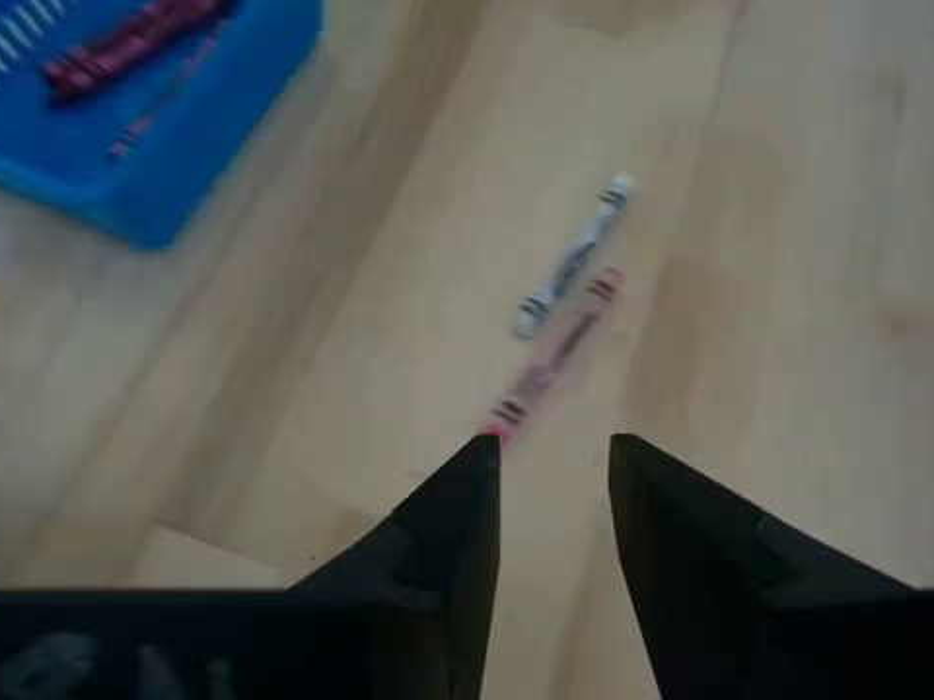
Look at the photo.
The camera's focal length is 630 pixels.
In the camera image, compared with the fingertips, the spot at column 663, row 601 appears lower.
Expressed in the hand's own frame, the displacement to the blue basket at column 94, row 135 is 17.0 centimeters to the left, 5.3 centimeters up and 15.8 centimeters forward.
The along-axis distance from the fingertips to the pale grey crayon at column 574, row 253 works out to 15.0 centimeters.
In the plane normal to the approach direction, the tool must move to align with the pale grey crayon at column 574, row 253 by 1.6 centimeters to the right and 0.8 centimeters up.
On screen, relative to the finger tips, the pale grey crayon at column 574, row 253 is higher.
